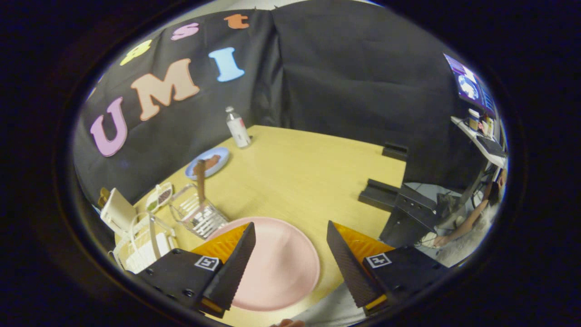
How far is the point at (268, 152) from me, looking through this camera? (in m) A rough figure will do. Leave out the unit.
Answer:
0.52
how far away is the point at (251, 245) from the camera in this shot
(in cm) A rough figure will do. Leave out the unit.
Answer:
12
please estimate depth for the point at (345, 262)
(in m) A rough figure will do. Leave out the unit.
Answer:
0.08
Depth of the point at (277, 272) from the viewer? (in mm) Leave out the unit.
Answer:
176
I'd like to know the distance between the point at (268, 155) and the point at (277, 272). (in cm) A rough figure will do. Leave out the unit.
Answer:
40
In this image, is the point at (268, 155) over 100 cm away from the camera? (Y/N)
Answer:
N
